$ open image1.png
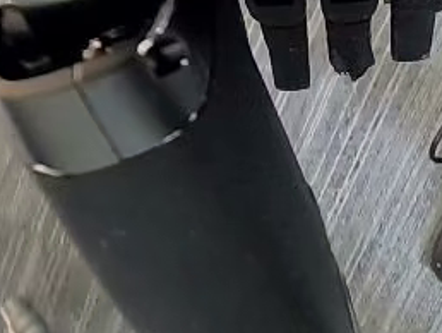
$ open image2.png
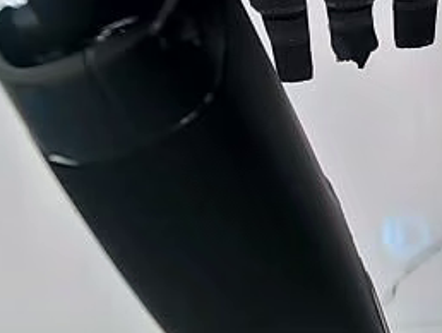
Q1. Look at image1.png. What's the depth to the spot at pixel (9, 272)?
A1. 85 cm

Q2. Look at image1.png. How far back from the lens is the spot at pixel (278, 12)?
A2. 11 cm

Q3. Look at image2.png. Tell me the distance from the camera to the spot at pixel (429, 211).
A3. 58 cm

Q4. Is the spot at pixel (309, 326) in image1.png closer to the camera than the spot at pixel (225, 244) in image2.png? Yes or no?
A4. no

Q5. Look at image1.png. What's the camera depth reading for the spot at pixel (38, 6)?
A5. 6 cm

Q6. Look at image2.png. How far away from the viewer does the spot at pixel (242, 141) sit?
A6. 7 cm

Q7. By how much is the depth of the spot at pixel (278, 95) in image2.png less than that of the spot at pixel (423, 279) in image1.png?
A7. 51 cm

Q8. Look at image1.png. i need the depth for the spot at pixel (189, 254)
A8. 8 cm

